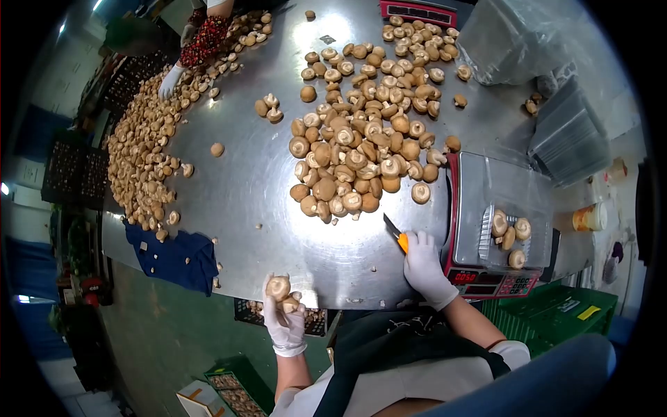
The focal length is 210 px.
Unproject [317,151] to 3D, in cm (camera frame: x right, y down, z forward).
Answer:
(-1.8, -13.3, 46.0)

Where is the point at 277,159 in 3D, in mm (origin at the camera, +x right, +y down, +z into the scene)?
(-125, -135, 537)

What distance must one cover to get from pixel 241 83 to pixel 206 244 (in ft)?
1.777

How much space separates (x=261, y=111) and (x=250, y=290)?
1.591 ft

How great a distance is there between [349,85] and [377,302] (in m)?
0.572

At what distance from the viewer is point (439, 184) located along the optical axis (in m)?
0.448

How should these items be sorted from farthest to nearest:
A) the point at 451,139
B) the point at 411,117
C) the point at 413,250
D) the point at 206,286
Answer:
the point at 206,286 > the point at 411,117 > the point at 451,139 > the point at 413,250

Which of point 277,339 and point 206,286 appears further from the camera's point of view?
point 206,286

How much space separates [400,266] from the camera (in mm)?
447

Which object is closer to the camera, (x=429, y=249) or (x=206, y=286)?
(x=429, y=249)

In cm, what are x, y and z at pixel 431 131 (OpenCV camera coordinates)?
(26.9, -20.4, 46.4)

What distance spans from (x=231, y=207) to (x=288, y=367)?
424 mm

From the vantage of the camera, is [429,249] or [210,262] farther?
[210,262]

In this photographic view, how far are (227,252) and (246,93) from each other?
1.634 ft

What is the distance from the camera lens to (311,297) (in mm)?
477

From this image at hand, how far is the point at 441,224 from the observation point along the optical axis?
43.6 cm

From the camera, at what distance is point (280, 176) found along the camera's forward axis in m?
0.531

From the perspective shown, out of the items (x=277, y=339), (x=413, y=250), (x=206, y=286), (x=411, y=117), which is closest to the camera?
(x=277, y=339)

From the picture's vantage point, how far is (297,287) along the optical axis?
0.486 metres

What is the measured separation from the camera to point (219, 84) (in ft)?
2.036

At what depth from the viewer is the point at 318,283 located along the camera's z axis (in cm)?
48.1

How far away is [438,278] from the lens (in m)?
0.328

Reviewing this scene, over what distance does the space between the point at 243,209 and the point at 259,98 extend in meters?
0.344
